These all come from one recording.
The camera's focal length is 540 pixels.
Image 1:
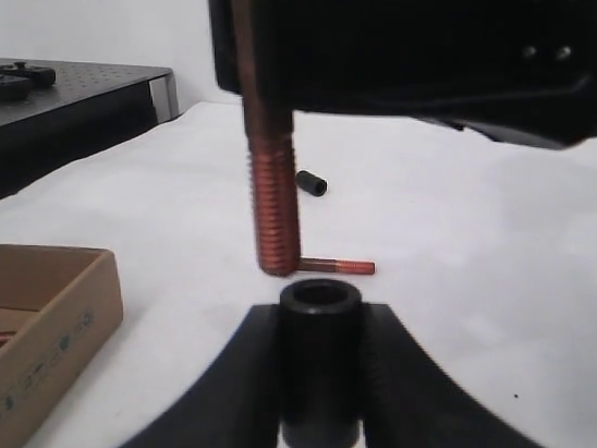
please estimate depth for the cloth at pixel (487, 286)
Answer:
38.2 centimetres
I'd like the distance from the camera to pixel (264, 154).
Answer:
9.9 centimetres
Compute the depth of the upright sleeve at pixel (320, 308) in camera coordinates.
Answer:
10.6 centimetres
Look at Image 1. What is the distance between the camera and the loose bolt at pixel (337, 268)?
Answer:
39.7 centimetres
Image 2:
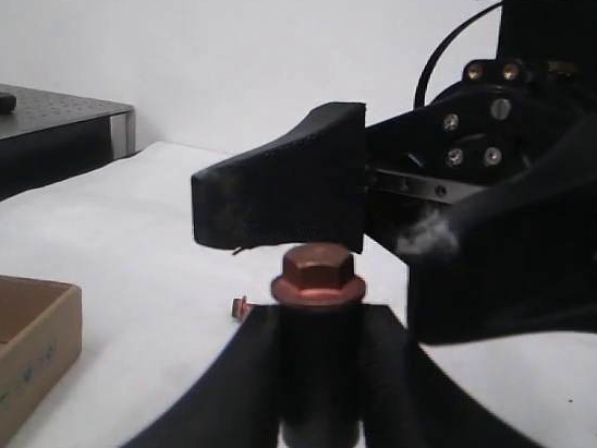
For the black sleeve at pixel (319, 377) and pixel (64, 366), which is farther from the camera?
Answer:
pixel (64, 366)
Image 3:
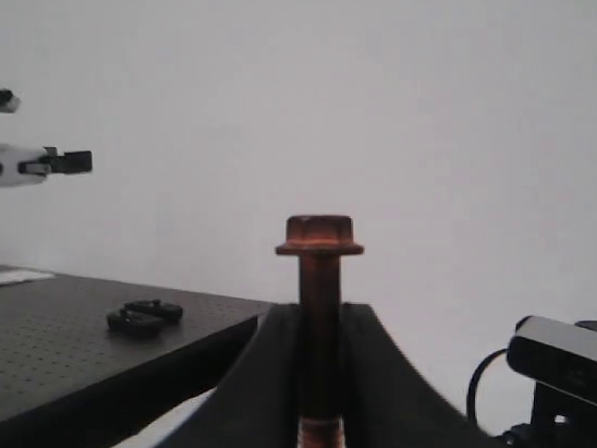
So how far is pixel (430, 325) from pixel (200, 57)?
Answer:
63.8 centimetres
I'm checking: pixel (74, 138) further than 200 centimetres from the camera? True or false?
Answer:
false
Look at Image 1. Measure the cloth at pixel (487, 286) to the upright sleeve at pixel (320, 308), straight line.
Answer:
30.6 centimetres
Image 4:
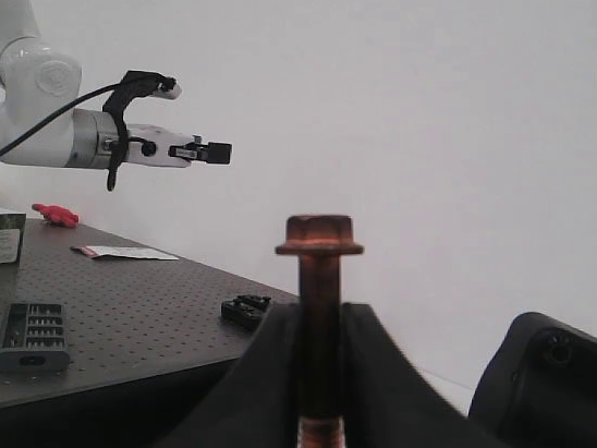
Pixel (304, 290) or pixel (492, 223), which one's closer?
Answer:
pixel (304, 290)
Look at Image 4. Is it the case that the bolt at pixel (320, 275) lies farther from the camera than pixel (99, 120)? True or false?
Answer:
false
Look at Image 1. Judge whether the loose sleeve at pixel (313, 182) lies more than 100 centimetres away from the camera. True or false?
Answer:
false
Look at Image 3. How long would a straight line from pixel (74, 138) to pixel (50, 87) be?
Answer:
13.9 centimetres
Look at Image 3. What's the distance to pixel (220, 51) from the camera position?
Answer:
98.7 centimetres
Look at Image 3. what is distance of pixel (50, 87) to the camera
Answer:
124.7 centimetres
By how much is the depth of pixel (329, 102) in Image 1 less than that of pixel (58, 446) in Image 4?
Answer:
43.4 centimetres
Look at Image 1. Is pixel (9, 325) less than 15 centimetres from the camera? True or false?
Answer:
false
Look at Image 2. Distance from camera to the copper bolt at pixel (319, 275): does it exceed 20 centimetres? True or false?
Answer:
false
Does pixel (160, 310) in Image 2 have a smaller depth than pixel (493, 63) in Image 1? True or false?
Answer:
false
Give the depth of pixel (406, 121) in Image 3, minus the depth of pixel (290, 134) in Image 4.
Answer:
-30.1 centimetres
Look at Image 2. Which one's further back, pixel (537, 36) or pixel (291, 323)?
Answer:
pixel (537, 36)
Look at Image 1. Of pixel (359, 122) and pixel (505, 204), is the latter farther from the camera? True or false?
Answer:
false
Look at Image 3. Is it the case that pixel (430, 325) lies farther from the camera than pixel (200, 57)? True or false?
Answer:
false
